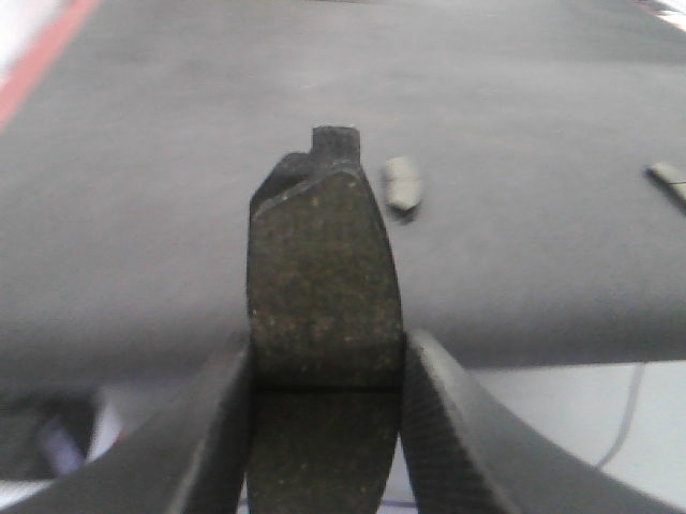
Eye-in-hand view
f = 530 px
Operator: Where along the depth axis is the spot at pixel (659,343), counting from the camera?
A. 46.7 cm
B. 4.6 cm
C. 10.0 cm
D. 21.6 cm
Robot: A
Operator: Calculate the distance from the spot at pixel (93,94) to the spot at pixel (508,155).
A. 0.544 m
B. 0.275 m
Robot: A
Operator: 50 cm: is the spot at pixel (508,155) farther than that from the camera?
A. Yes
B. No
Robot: A
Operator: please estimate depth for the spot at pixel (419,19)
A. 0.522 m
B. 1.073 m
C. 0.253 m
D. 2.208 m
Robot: B
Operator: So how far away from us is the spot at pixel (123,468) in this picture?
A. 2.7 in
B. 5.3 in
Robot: A
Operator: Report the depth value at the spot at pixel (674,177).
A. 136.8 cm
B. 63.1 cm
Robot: B
